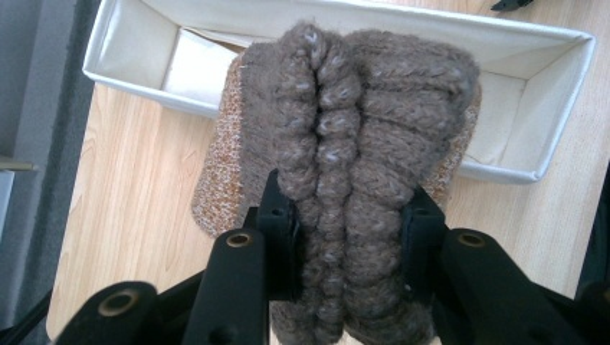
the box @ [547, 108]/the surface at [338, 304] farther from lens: the box @ [547, 108]
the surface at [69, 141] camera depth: 123cm
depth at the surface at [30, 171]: 126cm
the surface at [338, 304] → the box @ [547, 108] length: 23cm
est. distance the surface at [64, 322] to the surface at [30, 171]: 114cm
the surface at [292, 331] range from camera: 9cm
